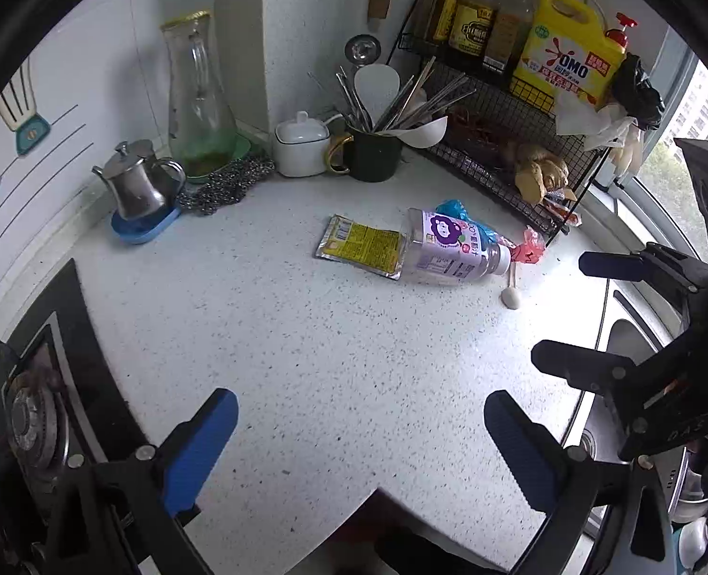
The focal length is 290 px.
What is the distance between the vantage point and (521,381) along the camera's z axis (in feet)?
0.87

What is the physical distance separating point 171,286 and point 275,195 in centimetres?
18.5

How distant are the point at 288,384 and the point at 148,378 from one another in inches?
6.09

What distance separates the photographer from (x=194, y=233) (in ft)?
1.10

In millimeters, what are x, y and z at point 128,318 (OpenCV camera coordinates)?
(-266, 32, 262)

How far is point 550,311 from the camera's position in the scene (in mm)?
318

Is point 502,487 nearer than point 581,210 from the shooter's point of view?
Yes

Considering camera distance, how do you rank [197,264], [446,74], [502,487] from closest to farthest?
1. [502,487]
2. [197,264]
3. [446,74]

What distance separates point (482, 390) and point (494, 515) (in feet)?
0.44

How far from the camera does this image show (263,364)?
0.844 ft

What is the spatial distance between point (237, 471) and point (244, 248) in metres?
0.24

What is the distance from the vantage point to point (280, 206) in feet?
1.21

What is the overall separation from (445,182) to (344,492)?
444 mm

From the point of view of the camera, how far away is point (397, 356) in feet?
0.90

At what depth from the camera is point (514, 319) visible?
30.7 cm

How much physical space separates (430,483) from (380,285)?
21.0cm

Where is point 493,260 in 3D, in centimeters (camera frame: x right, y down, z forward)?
(16.0, -3.2, 30.3)

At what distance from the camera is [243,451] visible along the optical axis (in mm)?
212

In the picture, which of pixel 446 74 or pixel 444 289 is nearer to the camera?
pixel 444 289

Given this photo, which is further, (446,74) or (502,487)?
(446,74)

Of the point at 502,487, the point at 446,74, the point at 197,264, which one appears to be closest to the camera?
the point at 502,487

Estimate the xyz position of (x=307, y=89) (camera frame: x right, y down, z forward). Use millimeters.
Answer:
(-71, -300, 359)

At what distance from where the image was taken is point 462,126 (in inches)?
15.94
